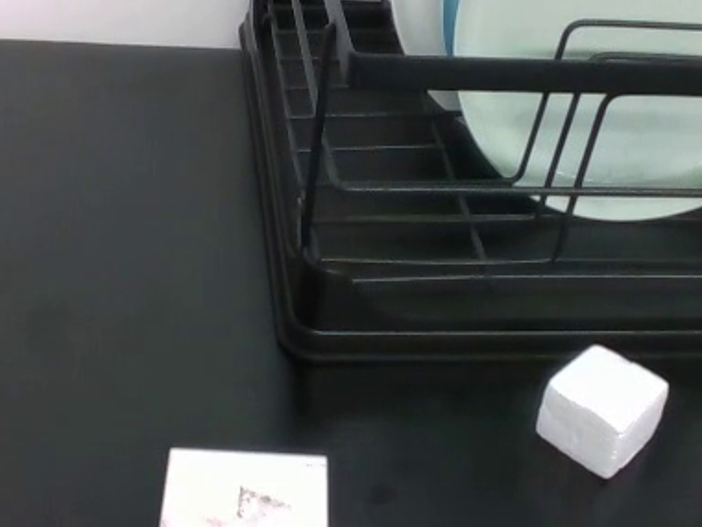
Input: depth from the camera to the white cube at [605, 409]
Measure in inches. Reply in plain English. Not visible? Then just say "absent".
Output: The estimated depth of the white cube at [605, 409] from the camera is 15.9 in.
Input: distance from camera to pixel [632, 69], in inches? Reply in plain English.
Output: From the look of it, pixel [632, 69] is 15.2 in from the camera.
